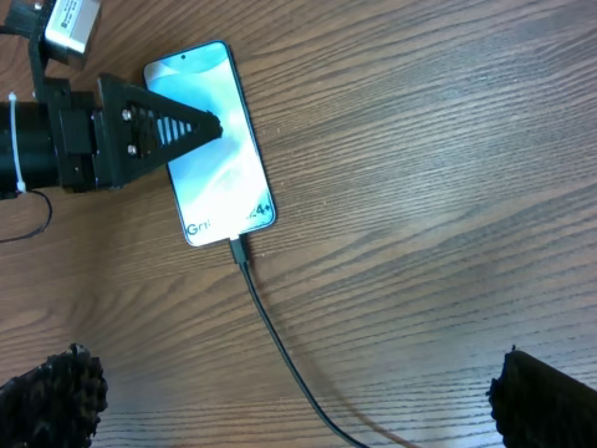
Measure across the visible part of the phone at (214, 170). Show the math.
Real span ≈ 16.3 cm
Edges: (181, 51), (233, 236)
Span in pixels = √((233 − 181)² + (236 − 51)²) = 192 px
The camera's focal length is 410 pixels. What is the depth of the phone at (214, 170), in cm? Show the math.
Distance from the camera = focal length × real span / span in pixels = 410 × 16.3 / 192 = 34.8 cm
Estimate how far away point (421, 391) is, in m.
0.302
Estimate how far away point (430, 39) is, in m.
0.284
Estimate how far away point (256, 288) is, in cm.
34.3
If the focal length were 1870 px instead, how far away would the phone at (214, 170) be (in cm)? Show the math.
Distance from the camera = focal length × real span / span in pixels = 1870 × 16.3 / 192 = 158.8 cm
